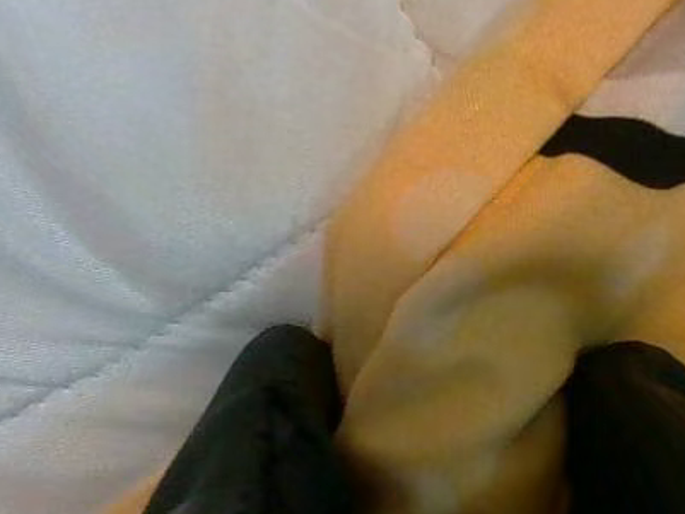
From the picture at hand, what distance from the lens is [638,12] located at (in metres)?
0.077

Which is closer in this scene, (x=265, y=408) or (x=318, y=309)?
(x=265, y=408)

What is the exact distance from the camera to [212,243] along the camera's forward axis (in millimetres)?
91

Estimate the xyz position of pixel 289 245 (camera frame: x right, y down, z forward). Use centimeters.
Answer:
(-0.7, -0.1, 9.2)

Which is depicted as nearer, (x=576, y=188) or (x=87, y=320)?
(x=576, y=188)

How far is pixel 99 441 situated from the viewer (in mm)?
100

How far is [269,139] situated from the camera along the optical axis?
86 mm

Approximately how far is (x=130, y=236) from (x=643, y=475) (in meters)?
0.066

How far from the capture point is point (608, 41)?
0.256ft

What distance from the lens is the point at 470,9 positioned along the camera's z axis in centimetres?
8.6

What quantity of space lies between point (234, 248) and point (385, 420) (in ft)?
0.103

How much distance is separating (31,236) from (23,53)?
2.2cm

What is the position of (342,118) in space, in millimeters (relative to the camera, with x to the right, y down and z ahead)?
(0, -17, 86)

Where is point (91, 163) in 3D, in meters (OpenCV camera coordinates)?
(-0.030, -0.011, 0.088)

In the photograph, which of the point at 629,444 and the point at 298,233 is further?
the point at 298,233

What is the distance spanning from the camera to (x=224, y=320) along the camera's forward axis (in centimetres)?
9.7

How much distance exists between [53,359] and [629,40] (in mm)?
84

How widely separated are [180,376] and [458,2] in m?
0.062

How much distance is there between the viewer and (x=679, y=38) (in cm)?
7.7

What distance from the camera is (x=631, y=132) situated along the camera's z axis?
78 mm
